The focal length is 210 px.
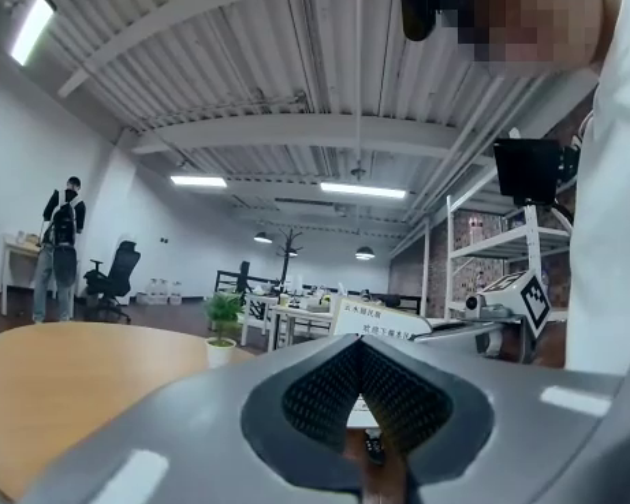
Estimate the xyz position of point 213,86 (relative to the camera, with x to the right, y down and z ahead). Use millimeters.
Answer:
(-1328, -1961, 2014)

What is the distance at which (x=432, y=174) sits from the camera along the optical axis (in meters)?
2.891

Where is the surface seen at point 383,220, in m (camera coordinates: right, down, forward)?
(1.558, -0.718, 4.492)

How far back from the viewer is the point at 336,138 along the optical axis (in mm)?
2153

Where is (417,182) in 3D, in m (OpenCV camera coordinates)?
(1.822, -1.256, 3.260)

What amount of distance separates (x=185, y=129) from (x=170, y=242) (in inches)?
109.33

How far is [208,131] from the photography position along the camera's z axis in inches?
101.88

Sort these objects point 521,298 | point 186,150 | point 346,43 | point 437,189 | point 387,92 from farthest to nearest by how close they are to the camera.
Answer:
point 186,150 → point 437,189 → point 387,92 → point 346,43 → point 521,298

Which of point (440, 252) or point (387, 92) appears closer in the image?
point (387, 92)

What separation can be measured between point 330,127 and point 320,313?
2.158 m

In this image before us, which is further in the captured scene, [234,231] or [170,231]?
[234,231]

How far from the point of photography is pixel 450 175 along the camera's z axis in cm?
232.2

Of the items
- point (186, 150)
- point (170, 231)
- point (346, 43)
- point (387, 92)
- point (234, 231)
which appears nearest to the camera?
point (346, 43)

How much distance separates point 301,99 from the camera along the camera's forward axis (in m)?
2.060

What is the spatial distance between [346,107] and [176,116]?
2646mm

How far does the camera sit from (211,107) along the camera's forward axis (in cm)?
235.6

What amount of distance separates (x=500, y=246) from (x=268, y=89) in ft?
9.021

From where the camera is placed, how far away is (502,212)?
4.680 feet

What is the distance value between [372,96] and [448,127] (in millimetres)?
1023

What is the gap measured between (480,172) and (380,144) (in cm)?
155.8

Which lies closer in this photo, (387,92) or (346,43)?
(346,43)

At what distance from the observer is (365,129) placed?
209.3 centimetres

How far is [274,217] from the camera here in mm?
5133
